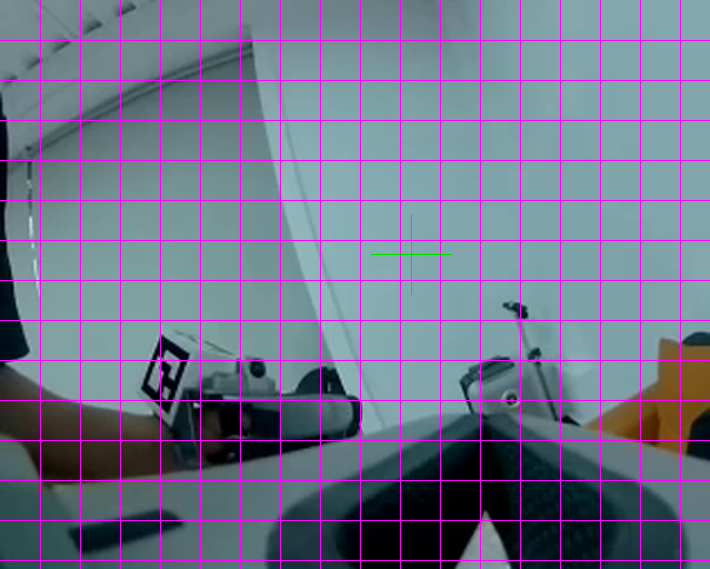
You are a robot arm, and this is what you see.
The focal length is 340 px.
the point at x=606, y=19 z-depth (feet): 1.8
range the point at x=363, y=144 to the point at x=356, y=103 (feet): 0.7
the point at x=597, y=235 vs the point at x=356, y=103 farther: point at x=356, y=103
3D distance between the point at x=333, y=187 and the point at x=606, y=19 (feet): 4.1
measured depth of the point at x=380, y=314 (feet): 5.0
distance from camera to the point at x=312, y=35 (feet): 5.1
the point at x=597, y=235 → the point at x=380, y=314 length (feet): 3.1
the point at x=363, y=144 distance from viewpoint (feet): 5.0
